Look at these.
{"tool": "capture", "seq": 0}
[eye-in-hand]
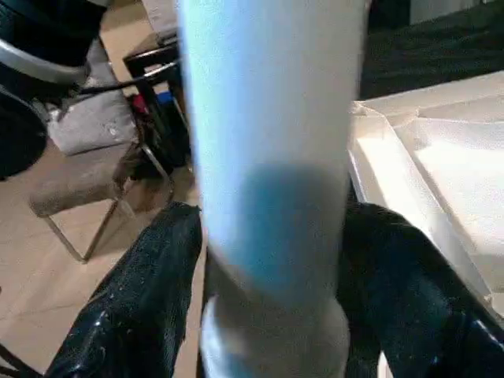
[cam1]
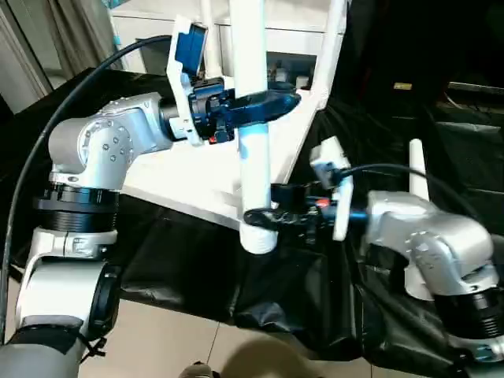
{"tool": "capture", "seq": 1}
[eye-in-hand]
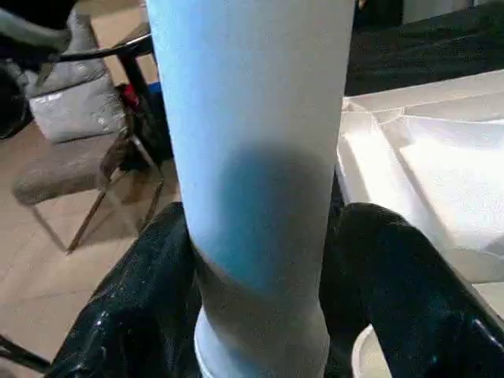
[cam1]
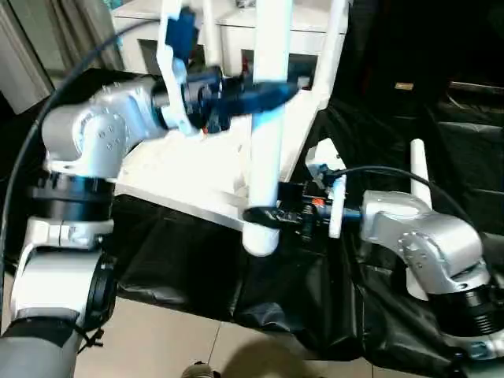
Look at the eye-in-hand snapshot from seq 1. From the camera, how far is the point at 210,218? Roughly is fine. 8 cm
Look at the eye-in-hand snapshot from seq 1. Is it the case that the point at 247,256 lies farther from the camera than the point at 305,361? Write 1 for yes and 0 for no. 0
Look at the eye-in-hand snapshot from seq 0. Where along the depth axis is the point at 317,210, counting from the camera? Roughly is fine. 7 cm
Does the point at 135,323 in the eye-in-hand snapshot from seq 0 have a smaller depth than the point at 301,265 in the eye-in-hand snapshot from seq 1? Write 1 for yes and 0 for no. 1
